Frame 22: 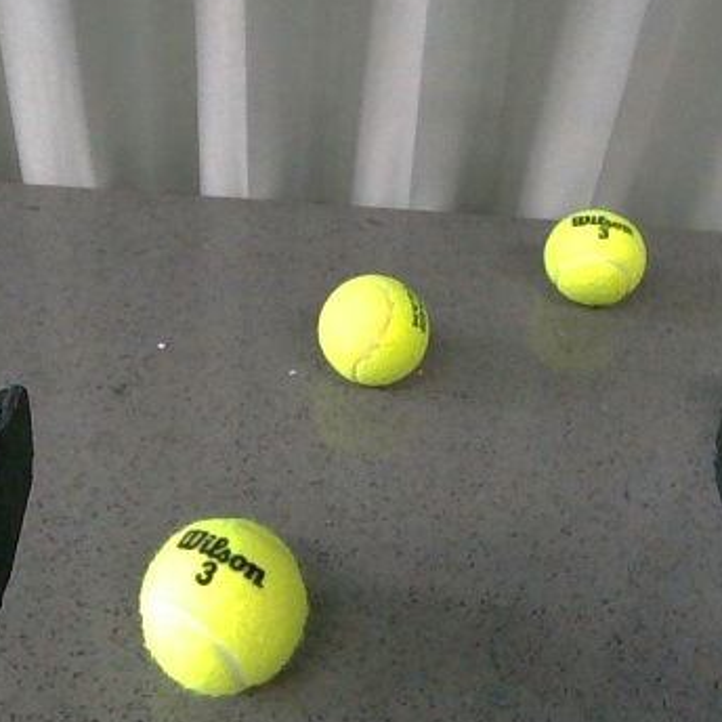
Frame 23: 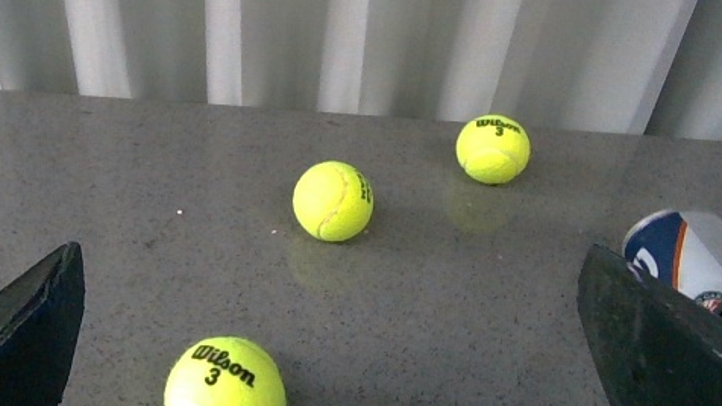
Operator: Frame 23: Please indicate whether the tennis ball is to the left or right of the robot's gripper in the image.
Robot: Left
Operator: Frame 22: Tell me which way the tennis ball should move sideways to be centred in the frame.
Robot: Right
